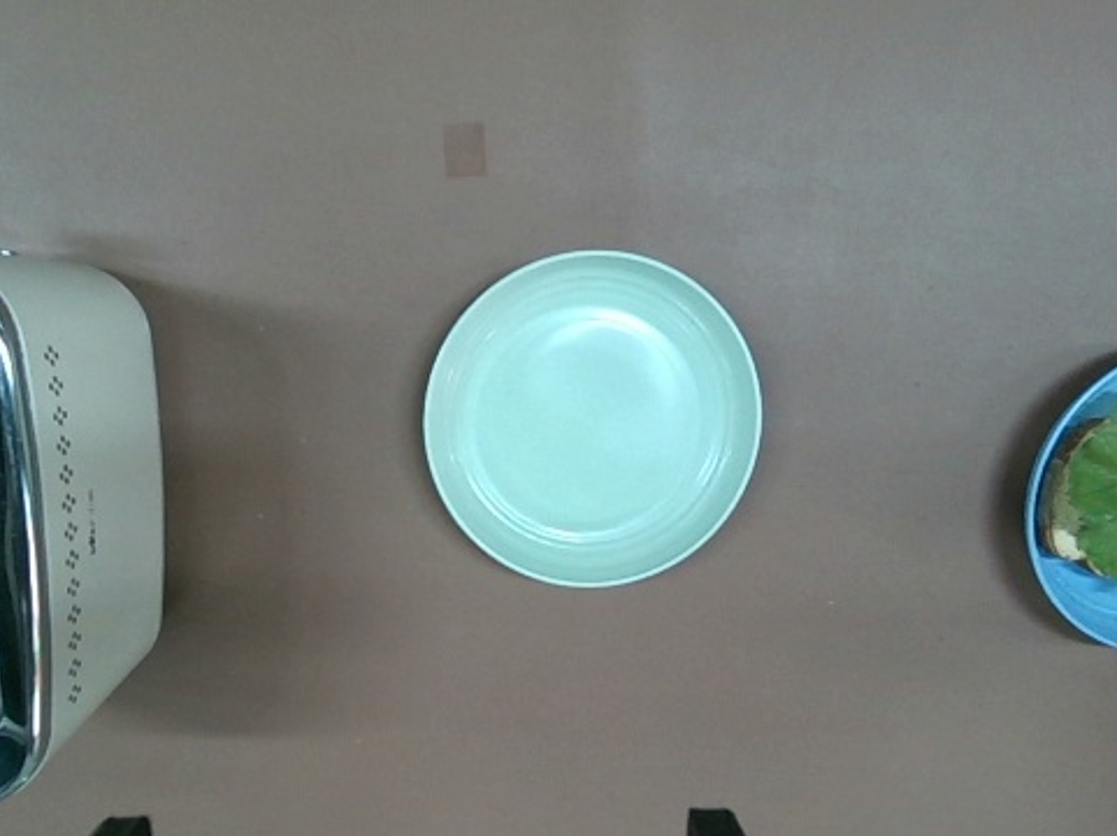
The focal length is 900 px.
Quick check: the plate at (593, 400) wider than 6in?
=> yes
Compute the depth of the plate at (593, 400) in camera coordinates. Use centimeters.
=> 54.2
